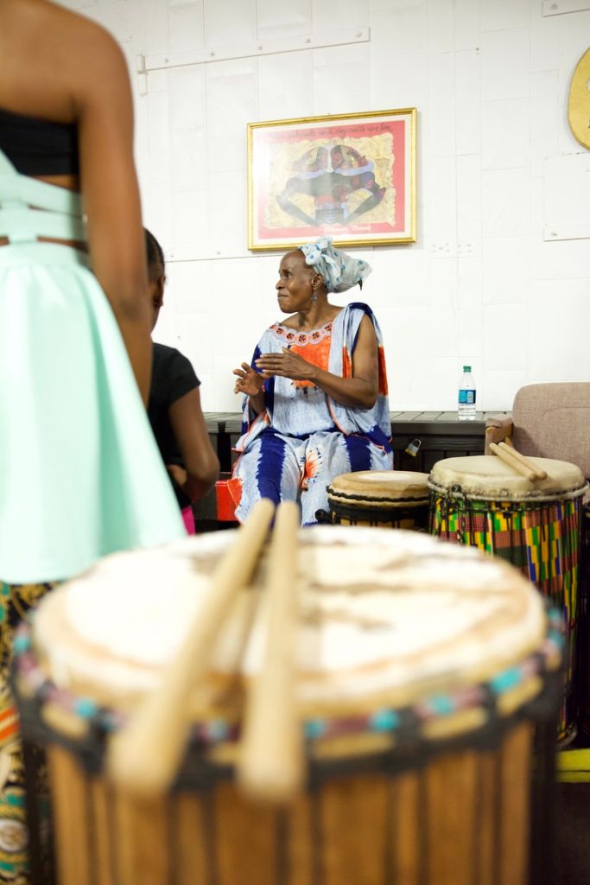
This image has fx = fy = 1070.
Query: Which one is more in the foreground, the surface at column 234, row 681 or the seated woman at column 176, row 406?
Result: When the surface at column 234, row 681 and the seated woman at column 176, row 406 are compared by distance to the camera, the closer is the surface at column 234, row 681.
Query: From where this photo was taken, how far away is the plastic water bottle?
Result: The camera depth at the plastic water bottle is 3.84m.
Query: Is the surface at column 335, row 340 more than 6.8m from where the picture was taken? Return a boolean.
Result: false
Query: Please give distance of the plastic water bottle at column 466, row 396 from the seated woman at column 176, row 406.
Result: Measured point to point, the plastic water bottle at column 466, row 396 and the seated woman at column 176, row 406 are 1.76m apart.
Query: What's the distance to the surface at column 451, row 371 from the camera position?
Result: Relative to the camera, the surface at column 451, row 371 sits at a depth of 4.10m.
Query: What's the straight distance from the surface at column 479, row 158 over to the surface at column 234, row 681?
Result: The real-world distance between the surface at column 479, row 158 and the surface at column 234, row 681 is approximately 3.13m.
Query: Distance of the surface at column 479, row 158 from the lens?
Result: The camera depth at the surface at column 479, row 158 is 3.99m.
